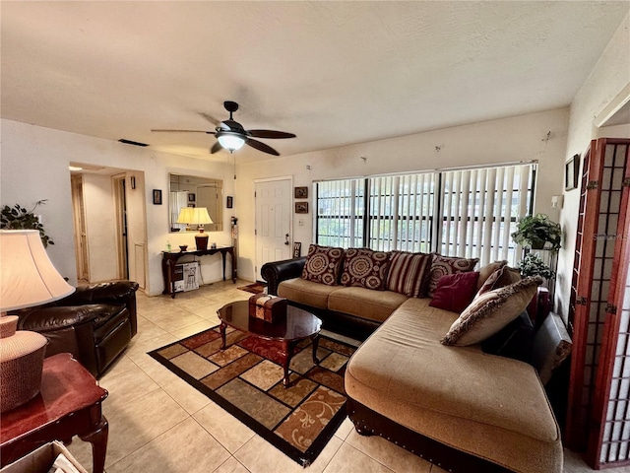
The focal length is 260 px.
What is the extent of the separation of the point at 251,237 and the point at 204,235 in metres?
0.94

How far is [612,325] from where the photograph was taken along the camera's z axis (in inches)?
52.4

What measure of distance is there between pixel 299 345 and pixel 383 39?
2.67m

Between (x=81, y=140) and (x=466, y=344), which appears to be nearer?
(x=466, y=344)

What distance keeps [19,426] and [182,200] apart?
4167 mm

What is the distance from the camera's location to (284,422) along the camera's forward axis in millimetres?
1728

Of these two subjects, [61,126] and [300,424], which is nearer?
[300,424]

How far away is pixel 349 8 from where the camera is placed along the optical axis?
1.36 metres

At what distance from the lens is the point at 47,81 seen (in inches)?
83.7

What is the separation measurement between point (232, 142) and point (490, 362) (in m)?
2.52

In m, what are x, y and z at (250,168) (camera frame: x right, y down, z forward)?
(-1.30, -1.36, 5.27)

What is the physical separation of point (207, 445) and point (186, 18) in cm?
244

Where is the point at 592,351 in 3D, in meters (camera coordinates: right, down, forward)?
(1.54, 0.64, 1.45)

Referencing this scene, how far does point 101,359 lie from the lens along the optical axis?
7.01 ft

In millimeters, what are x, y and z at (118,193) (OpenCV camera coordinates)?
(-3834, -836, 5102)

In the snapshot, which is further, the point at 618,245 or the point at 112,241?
the point at 112,241

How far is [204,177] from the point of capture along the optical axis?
16.4 feet

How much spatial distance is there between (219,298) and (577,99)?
16.1ft

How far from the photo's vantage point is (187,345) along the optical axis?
2.71 m

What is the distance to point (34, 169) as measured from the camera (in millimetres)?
3207

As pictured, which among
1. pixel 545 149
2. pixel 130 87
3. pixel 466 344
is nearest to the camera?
pixel 466 344

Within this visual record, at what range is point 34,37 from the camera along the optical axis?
1603mm

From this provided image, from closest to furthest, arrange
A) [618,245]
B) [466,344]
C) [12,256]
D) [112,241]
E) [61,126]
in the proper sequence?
[12,256]
[618,245]
[466,344]
[61,126]
[112,241]
